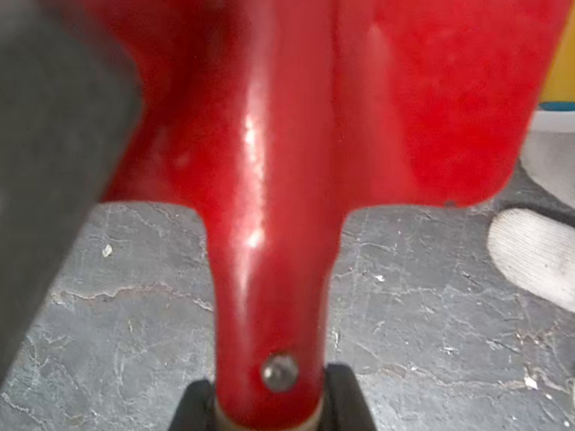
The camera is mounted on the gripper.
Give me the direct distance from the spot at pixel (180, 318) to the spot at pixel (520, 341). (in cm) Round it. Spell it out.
Eighteen centimetres

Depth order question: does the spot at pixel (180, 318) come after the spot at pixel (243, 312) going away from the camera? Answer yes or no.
Yes

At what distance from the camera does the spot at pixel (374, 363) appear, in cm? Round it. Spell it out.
Twenty-six centimetres

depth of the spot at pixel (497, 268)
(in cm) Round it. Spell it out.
Twenty-four centimetres

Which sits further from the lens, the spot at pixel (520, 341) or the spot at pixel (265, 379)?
The spot at pixel (520, 341)

